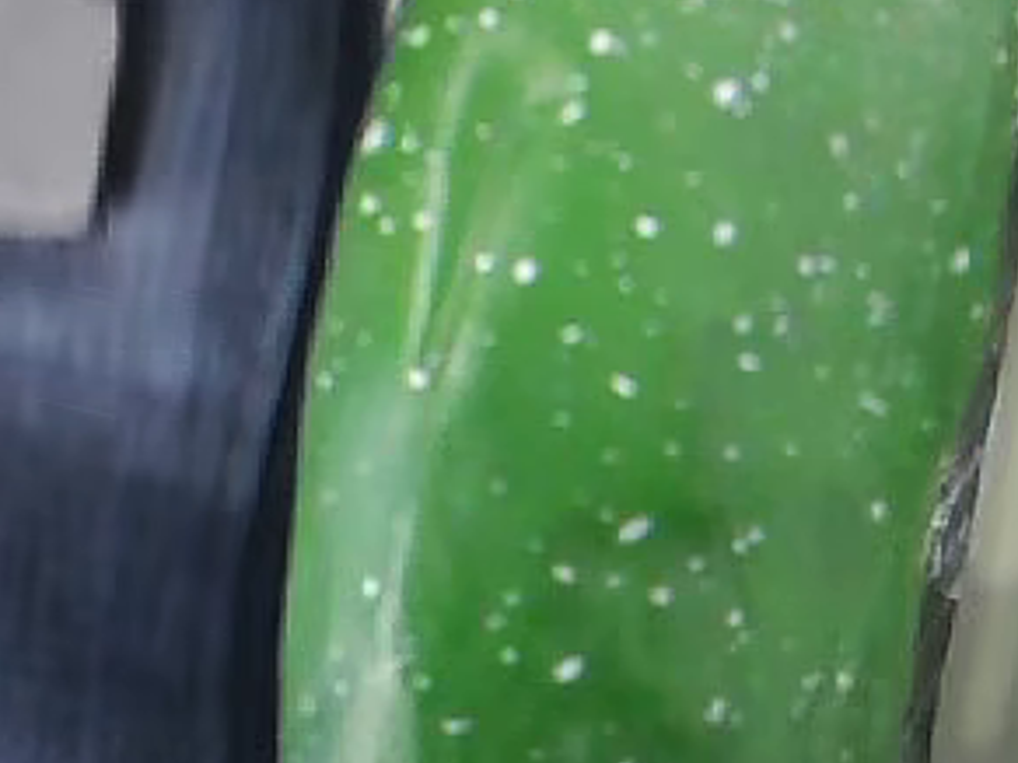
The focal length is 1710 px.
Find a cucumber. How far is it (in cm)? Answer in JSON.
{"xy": [652, 344], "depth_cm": 9.3}
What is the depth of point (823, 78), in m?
0.094
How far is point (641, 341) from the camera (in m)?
0.093
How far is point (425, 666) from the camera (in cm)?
9.6
